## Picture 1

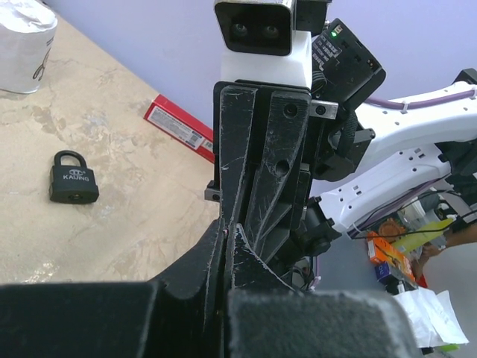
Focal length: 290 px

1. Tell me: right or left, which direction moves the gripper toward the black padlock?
left
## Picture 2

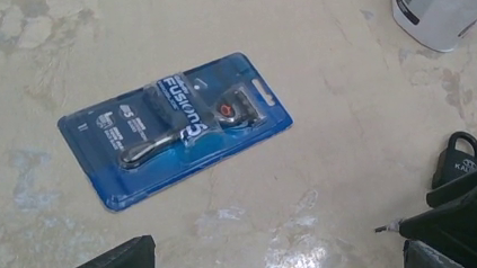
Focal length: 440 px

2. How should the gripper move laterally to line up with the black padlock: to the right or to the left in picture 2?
right
